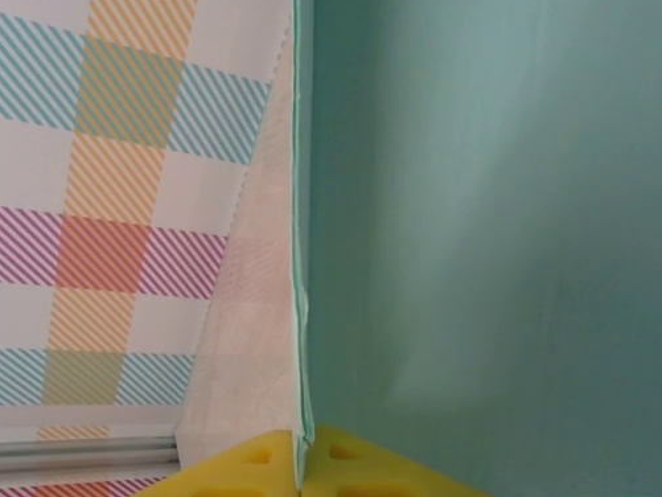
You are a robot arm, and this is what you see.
**Question:** How much distance separates the camera from the metal rail at 13,458? A rough figure will do. Write numbers in words.
**Answer:** Sixty-one centimetres

**Question:** Given the point at 231,485 and the point at 270,0, return the one farther from the camera.
**Answer:** The point at 270,0

**Question:** Estimate the camera's range to the plaid wall at 54,181. A rough figure will do. Write numbers in words.
**Answer:** Forty-nine centimetres

**Question:** How far does the metal rail at 13,458 sit from the plaid wall at 54,181? A rough figure will do. Write numbers in words.
**Answer:** Thirty-seven centimetres

**Question:** Estimate the distance from the camera to the point at 7,238. A rough figure will do. Write numbers in words.
**Answer:** Fifty centimetres

**Question:** need distance the point at 5,401 to the point at 270,0
A rough figure will do. Write numbers in words.
**Answer:** Fifty-four centimetres

**Question:** Depth of the point at 5,401 minus depth of the point at 263,354? A rough figure will do. Write numbers in words.
**Answer:** Fifteen centimetres

**Question:** Along the viewing direction, how far away is the point at 263,7? A rough figure will do. Write numbers in words.
**Answer:** Forty-eight centimetres

